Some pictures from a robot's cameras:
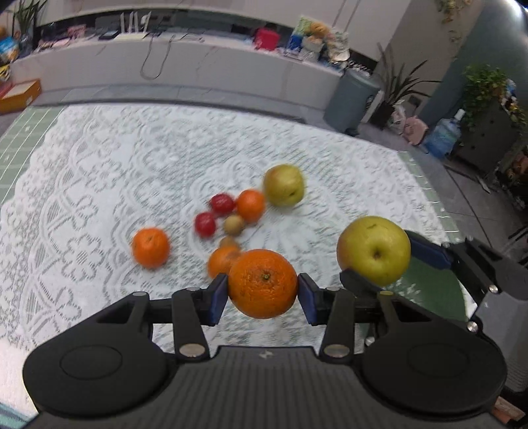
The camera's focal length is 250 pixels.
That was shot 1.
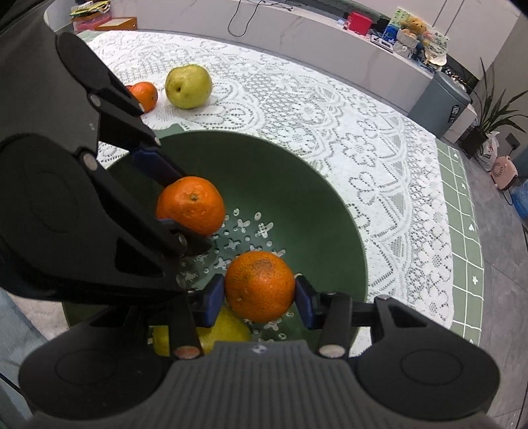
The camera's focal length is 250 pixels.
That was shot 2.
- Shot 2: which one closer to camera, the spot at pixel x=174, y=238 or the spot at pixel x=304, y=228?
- The spot at pixel x=174, y=238.
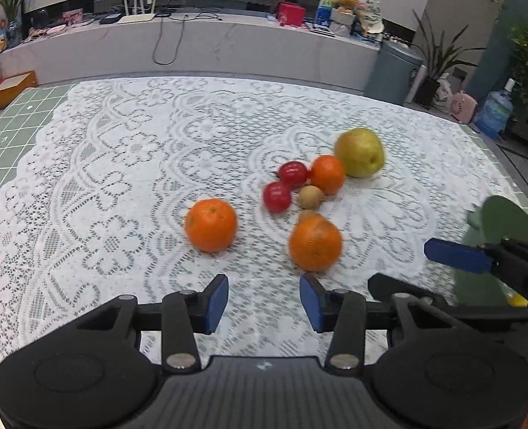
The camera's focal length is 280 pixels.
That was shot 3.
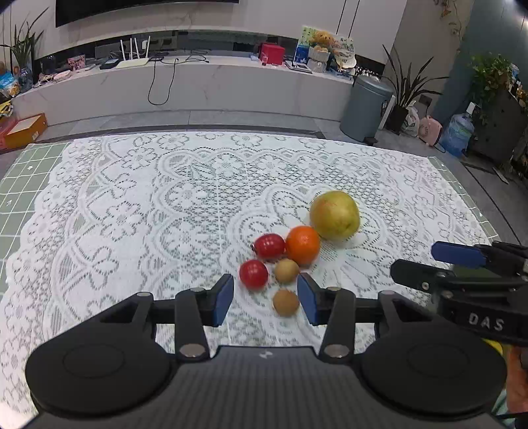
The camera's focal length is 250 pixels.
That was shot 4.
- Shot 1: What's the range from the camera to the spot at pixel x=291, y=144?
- 0.50 m.
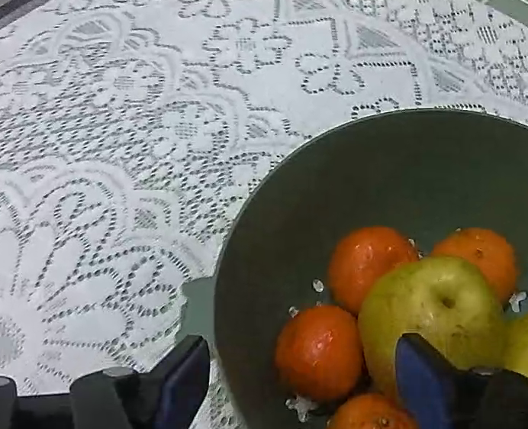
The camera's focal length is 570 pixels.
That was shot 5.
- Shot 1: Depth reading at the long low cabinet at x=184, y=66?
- 1.22 m.
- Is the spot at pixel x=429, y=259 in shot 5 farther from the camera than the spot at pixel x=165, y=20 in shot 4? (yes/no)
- No.
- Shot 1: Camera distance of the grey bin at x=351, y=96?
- 1.34 m.
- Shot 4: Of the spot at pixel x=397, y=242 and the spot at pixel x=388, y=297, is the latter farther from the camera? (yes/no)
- No.
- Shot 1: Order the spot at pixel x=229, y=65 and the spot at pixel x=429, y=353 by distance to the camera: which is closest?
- The spot at pixel x=429, y=353.
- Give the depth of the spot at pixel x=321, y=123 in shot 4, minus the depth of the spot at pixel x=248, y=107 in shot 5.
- 1.14 m.
